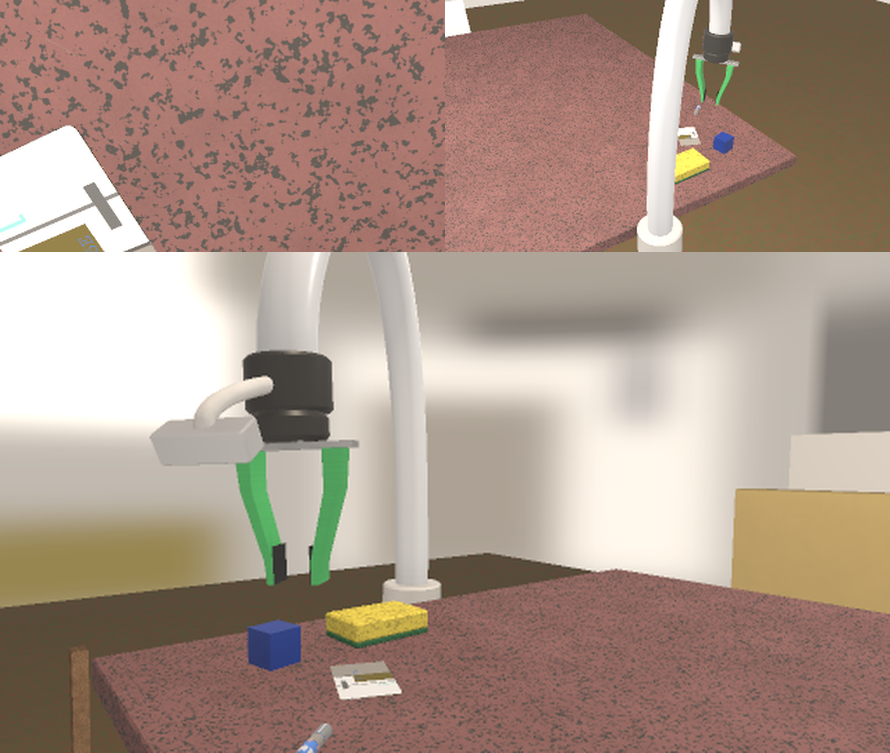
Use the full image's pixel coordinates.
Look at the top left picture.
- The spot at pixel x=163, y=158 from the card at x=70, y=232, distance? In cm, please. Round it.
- roughly 5 cm
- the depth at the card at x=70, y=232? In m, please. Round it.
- Roughly 0.24 m.
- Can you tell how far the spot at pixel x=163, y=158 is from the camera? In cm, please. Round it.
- Estimated at 22 cm.
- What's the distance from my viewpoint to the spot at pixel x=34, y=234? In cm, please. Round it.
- 24 cm.
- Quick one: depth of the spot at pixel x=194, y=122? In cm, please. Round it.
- Maybe 22 cm.
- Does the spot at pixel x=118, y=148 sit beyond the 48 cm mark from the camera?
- no
